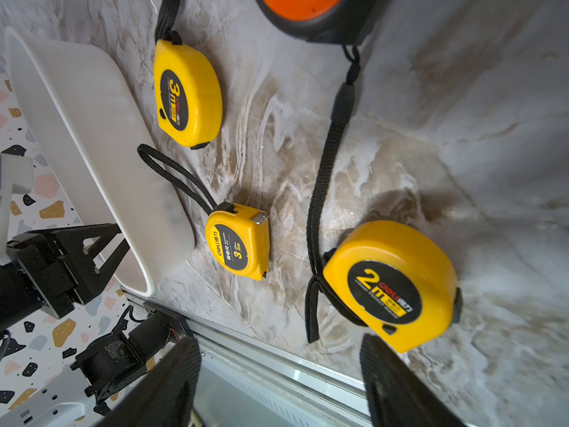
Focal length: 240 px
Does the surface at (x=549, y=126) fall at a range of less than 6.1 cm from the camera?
Nope
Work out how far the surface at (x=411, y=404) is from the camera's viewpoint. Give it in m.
It's roughly 0.065 m from the lens.
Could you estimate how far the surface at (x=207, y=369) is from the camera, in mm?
Around 466 mm.
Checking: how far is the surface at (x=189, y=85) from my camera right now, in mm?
It's 141 mm away.
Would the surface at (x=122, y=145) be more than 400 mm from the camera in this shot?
Nope
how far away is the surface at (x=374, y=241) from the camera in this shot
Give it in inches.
Close to 4.4 in.
